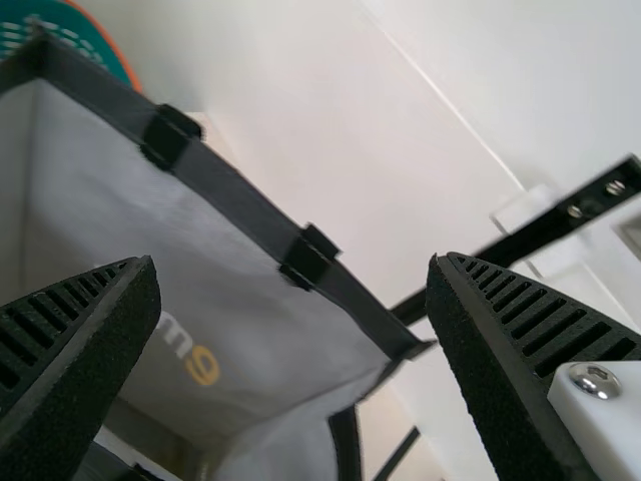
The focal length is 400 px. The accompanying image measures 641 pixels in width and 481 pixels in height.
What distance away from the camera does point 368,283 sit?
691 millimetres

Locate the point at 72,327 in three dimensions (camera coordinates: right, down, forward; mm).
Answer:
(-51, 18, 80)

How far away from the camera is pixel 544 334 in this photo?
77mm

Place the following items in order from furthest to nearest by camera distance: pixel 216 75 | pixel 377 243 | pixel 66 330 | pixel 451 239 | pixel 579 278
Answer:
pixel 216 75 → pixel 377 243 → pixel 451 239 → pixel 579 278 → pixel 66 330

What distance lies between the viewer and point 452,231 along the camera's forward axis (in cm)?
56.5

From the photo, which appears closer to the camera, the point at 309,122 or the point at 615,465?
the point at 615,465

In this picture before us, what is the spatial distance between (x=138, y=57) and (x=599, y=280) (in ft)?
3.446

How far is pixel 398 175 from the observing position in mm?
597

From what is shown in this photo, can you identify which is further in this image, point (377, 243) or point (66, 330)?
point (377, 243)

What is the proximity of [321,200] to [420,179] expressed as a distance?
0.198 meters

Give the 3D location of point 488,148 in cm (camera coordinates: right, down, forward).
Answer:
(21.7, -11.8, 50.8)

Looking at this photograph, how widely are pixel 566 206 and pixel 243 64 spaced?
1.958ft

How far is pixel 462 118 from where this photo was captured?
518mm

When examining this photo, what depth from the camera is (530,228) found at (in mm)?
482

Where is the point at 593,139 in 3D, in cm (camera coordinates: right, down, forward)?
(37.2, -13.6, 53.1)

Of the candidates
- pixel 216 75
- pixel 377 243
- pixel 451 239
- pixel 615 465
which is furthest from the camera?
pixel 216 75

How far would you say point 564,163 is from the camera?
22.18 inches

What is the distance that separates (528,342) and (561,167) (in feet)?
1.948

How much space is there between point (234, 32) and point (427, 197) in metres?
0.483

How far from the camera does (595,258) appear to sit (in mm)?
579

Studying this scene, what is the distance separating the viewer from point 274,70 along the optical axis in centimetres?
69.9

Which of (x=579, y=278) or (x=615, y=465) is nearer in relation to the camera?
(x=615, y=465)

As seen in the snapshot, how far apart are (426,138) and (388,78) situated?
105 mm
